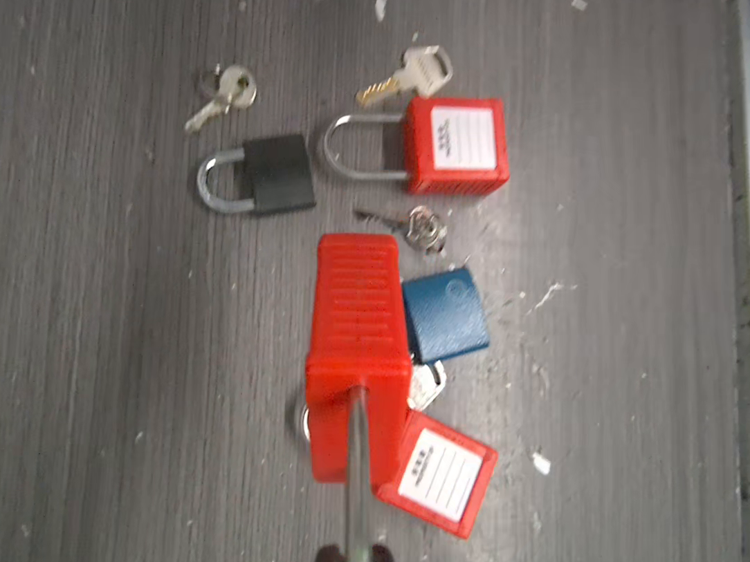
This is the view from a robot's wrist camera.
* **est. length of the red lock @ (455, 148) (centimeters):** 9
